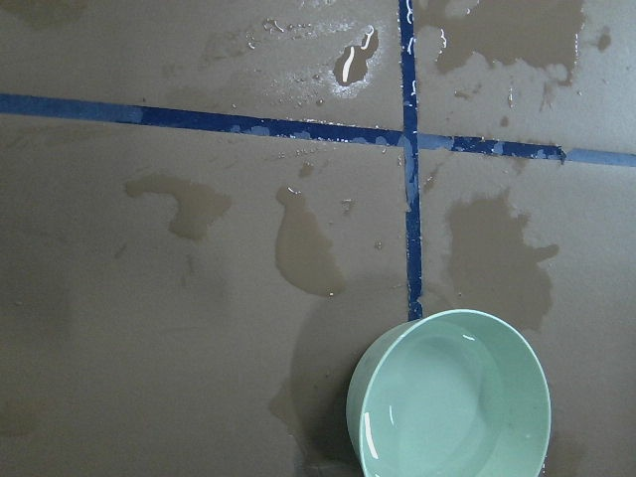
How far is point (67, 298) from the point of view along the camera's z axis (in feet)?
0.73

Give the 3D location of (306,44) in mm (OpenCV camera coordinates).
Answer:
(-7, -116, 272)

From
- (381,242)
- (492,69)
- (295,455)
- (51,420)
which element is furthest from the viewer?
(492,69)

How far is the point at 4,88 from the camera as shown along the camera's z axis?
0.22 meters

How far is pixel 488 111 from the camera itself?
1.027 feet

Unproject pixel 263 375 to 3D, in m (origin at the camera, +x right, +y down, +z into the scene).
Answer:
(-0.030, 0.073, 0.253)

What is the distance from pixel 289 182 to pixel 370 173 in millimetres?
52

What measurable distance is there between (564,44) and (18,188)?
1.202 feet

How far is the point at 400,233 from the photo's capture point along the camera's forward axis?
286 mm

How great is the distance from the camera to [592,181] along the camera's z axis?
34.1cm

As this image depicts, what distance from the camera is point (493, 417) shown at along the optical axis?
0.28 meters

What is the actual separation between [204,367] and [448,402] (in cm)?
14.7

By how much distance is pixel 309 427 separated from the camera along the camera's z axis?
0.26m

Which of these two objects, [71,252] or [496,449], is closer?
[71,252]

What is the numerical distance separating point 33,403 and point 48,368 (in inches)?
0.68

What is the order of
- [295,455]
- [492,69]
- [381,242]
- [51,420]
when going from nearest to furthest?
1. [51,420]
2. [295,455]
3. [381,242]
4. [492,69]

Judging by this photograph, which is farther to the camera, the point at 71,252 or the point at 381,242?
the point at 381,242

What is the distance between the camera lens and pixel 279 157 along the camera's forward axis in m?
0.26

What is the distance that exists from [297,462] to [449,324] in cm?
11.5

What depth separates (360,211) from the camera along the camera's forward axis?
27.8 centimetres

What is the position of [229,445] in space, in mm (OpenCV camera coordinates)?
(-47, 108, 245)

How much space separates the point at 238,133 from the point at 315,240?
0.07 metres

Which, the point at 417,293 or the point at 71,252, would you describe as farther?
the point at 417,293
